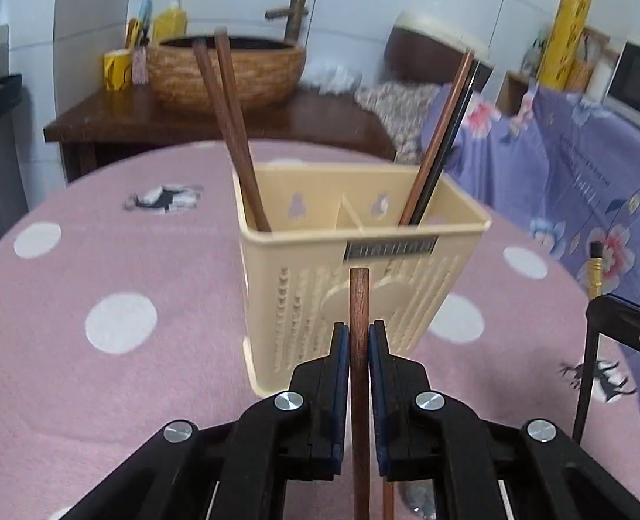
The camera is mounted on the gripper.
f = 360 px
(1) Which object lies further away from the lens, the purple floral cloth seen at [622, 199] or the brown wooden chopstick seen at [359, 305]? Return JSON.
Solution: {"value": "purple floral cloth"}
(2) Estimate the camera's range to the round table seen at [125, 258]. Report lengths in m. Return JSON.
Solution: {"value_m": 0.341}
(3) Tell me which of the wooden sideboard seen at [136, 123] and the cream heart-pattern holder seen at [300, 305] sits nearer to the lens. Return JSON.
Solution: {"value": "cream heart-pattern holder"}
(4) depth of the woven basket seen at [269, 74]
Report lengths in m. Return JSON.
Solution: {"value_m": 0.643}
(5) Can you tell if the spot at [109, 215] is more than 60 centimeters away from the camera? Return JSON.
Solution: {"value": false}
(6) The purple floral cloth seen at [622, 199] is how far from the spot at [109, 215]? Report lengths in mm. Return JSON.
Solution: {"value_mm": 919}
